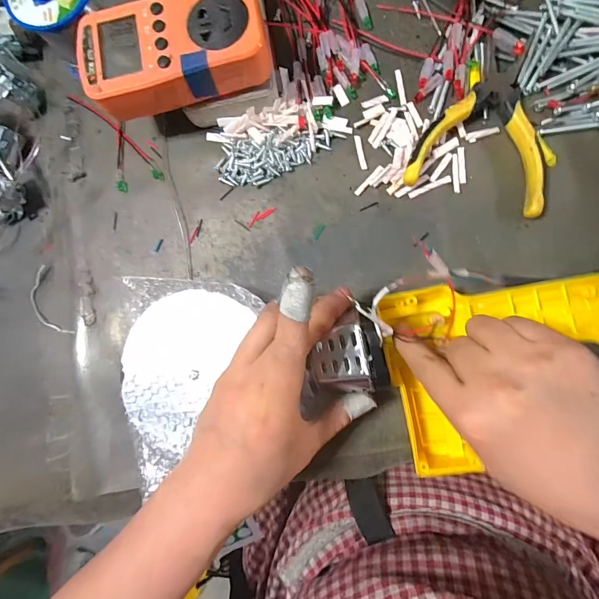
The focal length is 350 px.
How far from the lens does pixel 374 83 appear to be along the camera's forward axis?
0.272 meters

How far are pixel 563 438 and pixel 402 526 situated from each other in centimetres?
18.6

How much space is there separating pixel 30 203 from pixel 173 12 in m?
0.200

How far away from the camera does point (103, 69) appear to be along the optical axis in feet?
0.763

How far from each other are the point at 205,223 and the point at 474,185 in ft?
0.700

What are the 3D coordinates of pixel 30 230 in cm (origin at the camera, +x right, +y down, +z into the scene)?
(-23.0, -6.1, 30.5)

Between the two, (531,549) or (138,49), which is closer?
(138,49)

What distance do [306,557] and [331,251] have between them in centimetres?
25.4

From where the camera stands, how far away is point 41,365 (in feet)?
0.970

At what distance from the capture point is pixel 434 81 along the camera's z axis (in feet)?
0.862

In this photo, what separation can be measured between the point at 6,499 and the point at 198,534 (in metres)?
0.206

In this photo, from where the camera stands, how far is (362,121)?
272 mm

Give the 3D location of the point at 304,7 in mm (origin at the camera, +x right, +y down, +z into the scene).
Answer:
(4, -250, 282)

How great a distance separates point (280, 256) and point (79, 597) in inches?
9.34

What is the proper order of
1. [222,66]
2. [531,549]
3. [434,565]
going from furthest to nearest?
[531,549], [434,565], [222,66]

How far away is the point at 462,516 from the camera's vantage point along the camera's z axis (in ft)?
0.960

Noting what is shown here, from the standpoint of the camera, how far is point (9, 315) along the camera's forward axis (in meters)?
0.306

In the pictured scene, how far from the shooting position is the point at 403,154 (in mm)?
263

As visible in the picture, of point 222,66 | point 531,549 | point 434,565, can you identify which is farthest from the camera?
point 531,549

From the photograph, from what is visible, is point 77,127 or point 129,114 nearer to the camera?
point 129,114

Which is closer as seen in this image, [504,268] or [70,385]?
[504,268]

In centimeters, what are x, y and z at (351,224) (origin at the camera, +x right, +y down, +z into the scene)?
(4.1, -6.0, 27.0)

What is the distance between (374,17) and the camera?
0.278 m
